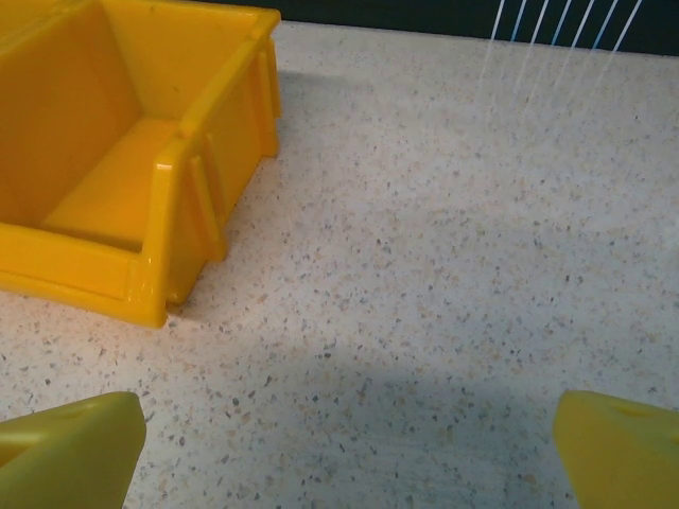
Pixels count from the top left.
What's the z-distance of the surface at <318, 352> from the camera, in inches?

7in

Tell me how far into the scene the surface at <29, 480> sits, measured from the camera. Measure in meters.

0.06m

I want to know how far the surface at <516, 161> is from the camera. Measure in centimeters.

28cm

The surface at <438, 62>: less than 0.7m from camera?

yes

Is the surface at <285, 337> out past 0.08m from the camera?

yes

